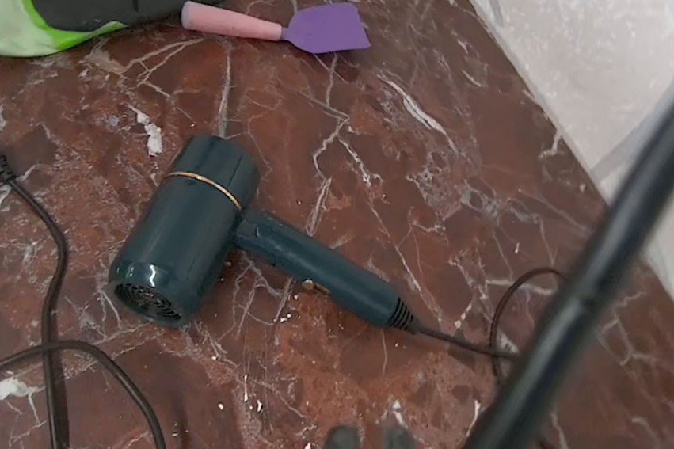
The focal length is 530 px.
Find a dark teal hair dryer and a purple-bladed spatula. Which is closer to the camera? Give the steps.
Dark teal hair dryer: at (199, 218), depth ≈ 36.5 cm
Purple-bladed spatula: at (326, 28), depth ≈ 59.9 cm
Comparison: 36.5 < 59.9
Closer: dark teal hair dryer
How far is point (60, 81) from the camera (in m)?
0.463
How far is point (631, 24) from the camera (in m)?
0.607
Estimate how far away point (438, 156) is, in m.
0.565
